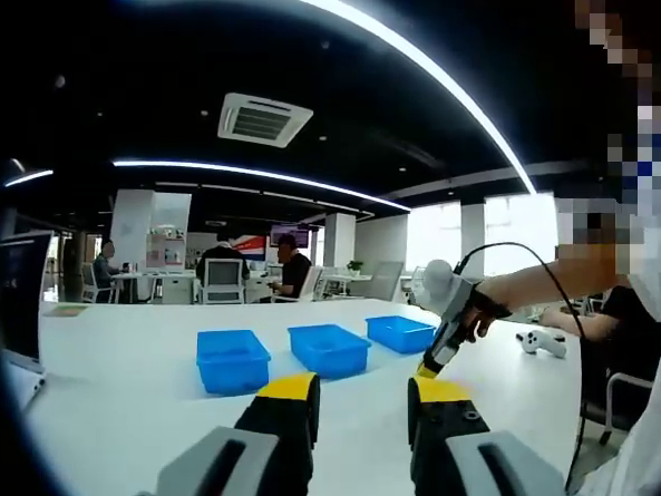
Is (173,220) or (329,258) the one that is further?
(329,258)

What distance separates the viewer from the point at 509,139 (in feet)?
7.215

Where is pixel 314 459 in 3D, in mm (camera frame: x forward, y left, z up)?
(172, 25, -219)

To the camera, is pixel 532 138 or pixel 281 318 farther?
pixel 532 138

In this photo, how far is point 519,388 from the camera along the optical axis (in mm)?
254

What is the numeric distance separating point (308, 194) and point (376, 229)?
1759mm

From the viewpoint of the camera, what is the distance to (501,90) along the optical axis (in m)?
1.490

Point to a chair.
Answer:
[619,400]

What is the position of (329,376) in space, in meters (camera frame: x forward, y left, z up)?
(0.382, 0.007, -0.230)

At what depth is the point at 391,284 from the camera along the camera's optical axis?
1661 mm

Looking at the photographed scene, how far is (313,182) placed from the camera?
13.298ft

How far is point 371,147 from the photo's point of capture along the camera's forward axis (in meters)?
3.089

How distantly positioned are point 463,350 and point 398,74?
88.40 inches

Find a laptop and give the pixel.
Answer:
(17, 305)

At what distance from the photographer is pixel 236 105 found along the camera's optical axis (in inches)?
73.93

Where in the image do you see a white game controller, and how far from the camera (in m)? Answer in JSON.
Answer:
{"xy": [537, 342], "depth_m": 0.371}

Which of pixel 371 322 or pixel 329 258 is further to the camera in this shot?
pixel 329 258

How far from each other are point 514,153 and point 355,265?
335.7 cm

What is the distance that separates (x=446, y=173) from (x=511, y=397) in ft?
13.196

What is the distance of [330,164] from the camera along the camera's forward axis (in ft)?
11.931
